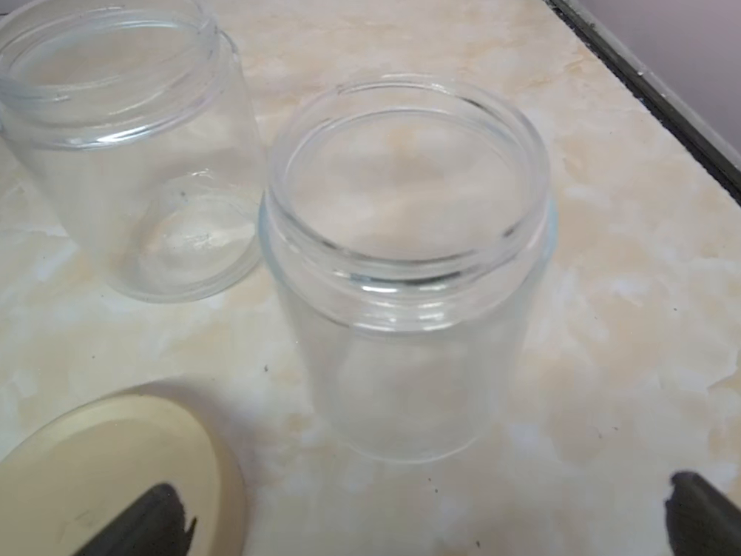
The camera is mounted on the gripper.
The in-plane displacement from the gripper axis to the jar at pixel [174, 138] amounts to 93 millimetres to the left and 33 millimetres up.
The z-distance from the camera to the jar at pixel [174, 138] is 180 millimetres.
